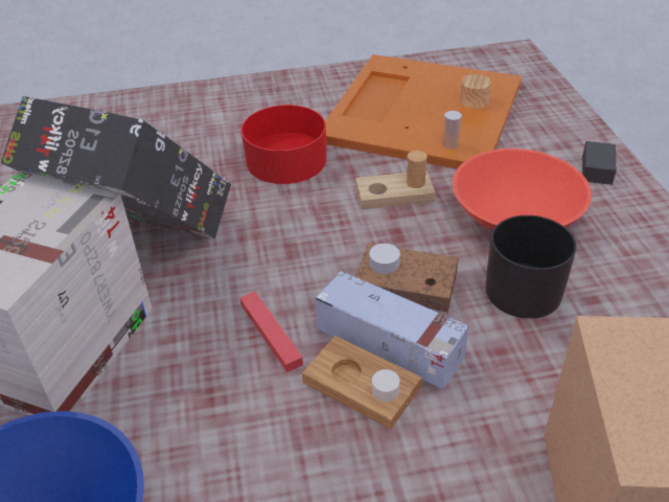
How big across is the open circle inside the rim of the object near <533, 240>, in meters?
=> About 0.06 m
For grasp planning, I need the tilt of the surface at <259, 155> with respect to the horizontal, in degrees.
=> About 89°
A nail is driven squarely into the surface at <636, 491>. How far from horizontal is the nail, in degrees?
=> About 2°
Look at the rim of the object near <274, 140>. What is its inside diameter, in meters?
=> About 0.07 m
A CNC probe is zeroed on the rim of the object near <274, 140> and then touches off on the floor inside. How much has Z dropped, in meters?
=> About 0.03 m
